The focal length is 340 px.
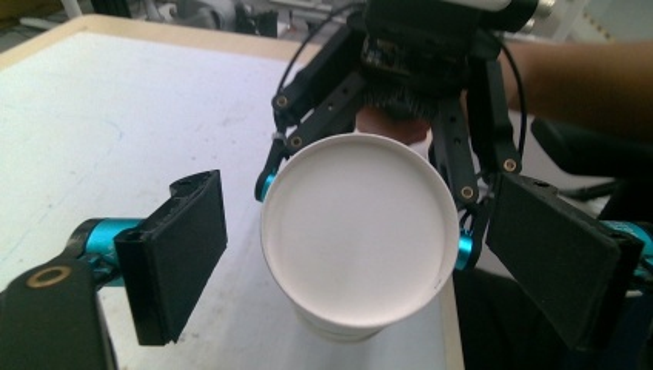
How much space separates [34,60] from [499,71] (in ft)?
1.735

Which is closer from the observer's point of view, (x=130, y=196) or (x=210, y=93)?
(x=130, y=196)

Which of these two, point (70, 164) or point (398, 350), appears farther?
point (70, 164)

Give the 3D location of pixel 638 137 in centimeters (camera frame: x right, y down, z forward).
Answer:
(27.1, -4.1, 28.9)

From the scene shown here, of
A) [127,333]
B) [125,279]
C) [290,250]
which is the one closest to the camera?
[125,279]

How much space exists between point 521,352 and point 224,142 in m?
0.355

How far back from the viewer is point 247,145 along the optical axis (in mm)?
335

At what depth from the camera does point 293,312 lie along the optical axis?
21.9 cm

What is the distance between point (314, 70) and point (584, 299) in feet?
0.441

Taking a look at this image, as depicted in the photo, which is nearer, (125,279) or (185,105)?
(125,279)

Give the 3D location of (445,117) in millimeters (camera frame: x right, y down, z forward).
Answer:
(55, -31, 154)

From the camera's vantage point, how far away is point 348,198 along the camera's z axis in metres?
0.124

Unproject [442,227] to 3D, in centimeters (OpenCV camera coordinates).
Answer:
(4.3, 1.6, 12.3)

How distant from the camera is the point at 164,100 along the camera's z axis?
14.94 inches

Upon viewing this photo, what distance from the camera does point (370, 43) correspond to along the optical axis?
0.150 meters

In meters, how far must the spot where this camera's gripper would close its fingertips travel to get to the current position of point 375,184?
0.016

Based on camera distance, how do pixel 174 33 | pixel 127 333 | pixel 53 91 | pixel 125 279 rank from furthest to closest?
pixel 174 33 > pixel 53 91 > pixel 127 333 > pixel 125 279

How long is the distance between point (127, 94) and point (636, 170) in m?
0.530

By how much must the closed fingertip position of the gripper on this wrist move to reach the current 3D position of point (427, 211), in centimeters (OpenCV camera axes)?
(2.8, 0.3, 1.0)

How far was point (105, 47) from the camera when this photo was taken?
461mm

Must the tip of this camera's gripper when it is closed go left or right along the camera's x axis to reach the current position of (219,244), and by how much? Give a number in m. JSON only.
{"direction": "left", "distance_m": 0.042}

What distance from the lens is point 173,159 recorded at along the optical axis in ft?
1.021

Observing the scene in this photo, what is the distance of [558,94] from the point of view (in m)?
0.259

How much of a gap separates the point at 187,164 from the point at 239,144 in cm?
5.4

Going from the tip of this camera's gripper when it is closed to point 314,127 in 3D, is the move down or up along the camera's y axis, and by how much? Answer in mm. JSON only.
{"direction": "up", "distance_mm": 34}

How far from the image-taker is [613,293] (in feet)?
0.201

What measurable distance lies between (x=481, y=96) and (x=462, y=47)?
0.119 feet
